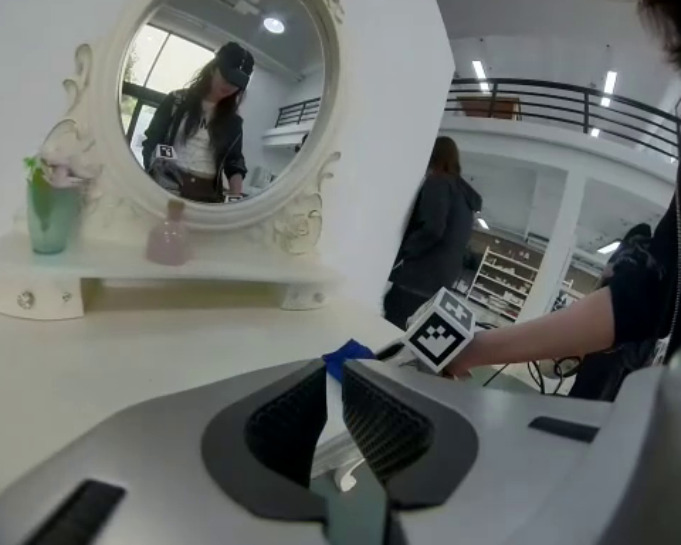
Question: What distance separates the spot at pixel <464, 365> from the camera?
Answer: 260 millimetres.

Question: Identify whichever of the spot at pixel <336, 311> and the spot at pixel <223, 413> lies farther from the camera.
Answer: The spot at pixel <336, 311>.

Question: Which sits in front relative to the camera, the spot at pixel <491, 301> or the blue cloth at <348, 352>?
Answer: The blue cloth at <348, 352>.

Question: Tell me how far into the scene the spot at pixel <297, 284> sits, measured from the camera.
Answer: 489 millimetres.

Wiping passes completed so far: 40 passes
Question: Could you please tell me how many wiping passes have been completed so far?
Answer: 40 passes

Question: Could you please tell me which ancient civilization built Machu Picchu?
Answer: The Inca

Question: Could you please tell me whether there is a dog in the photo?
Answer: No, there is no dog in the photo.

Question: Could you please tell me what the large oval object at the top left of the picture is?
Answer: A mirror

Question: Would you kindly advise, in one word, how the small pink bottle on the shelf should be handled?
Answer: Gently

